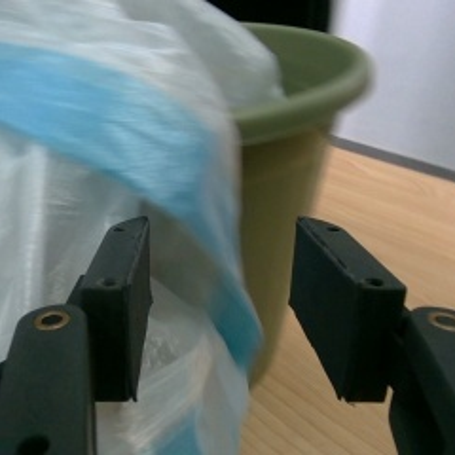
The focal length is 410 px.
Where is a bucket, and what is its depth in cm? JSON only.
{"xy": [283, 127], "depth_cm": 15.1}
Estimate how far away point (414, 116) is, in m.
1.68
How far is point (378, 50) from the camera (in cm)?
167.5
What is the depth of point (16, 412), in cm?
5.0
